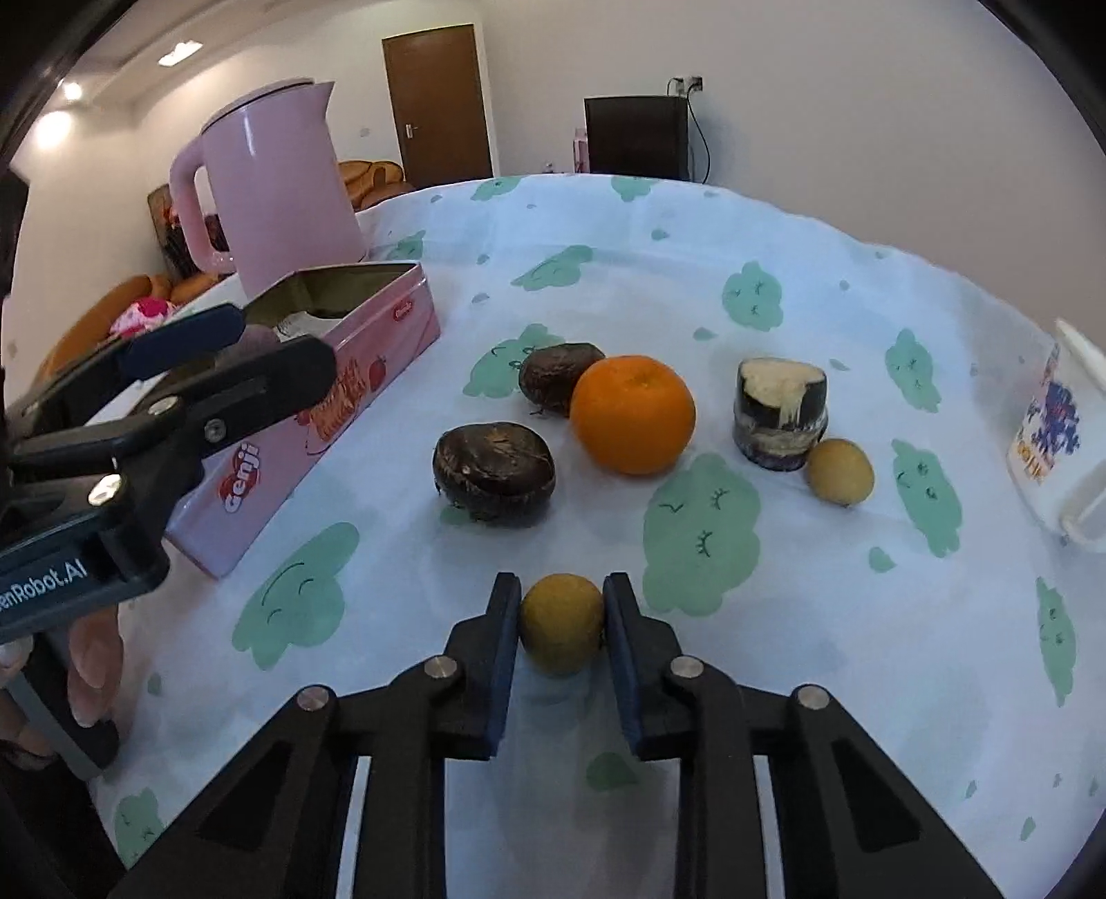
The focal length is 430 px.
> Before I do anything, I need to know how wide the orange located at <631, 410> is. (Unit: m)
0.046 m
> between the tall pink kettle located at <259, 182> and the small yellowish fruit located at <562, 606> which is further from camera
the tall pink kettle
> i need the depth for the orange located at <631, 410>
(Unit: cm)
14.2 cm
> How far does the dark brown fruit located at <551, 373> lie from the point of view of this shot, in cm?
17.3 cm
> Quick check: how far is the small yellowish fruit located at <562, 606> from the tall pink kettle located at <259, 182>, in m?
0.406 m
